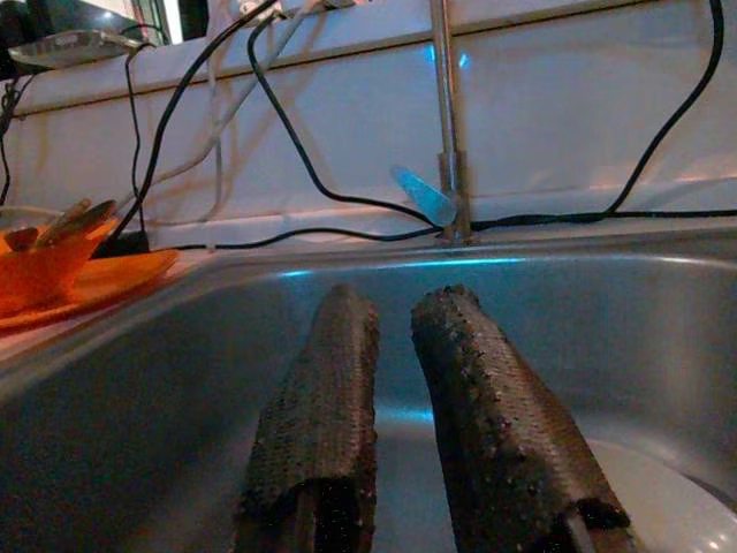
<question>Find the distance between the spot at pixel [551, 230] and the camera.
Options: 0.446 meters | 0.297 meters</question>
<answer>0.446 meters</answer>
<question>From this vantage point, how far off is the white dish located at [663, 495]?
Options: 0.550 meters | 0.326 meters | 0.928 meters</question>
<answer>0.326 meters</answer>
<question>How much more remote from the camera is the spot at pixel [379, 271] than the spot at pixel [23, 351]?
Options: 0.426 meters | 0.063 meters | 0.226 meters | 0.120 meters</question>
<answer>0.120 meters</answer>
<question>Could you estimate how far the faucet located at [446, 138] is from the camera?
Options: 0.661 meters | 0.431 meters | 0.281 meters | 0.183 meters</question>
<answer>0.431 meters</answer>
